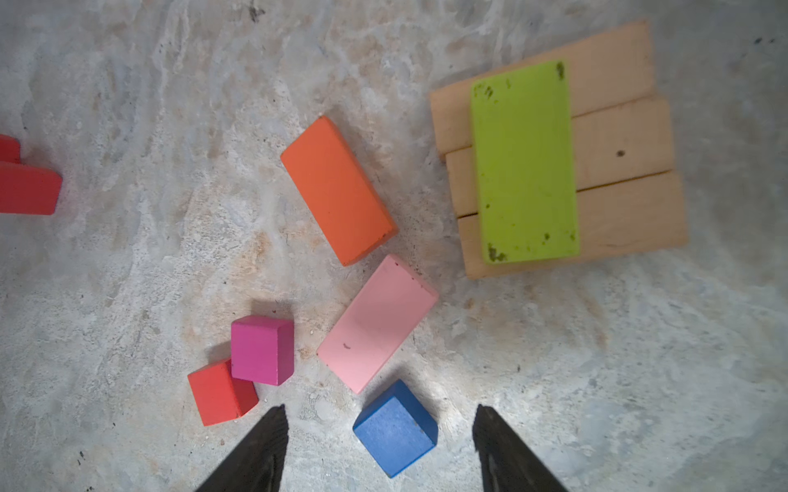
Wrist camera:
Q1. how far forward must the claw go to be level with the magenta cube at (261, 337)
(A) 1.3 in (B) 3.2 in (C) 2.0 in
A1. (C)

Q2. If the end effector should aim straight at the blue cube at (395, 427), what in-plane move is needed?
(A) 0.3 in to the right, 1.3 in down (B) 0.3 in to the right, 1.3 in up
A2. (A)

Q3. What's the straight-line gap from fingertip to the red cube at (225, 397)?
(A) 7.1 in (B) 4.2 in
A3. (B)

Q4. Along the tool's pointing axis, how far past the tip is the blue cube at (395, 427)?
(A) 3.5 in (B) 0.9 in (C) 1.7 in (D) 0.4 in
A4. (B)

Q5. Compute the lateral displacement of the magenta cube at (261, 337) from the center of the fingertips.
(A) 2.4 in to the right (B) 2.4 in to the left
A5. (B)

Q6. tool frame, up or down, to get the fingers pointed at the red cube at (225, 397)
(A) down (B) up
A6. (A)

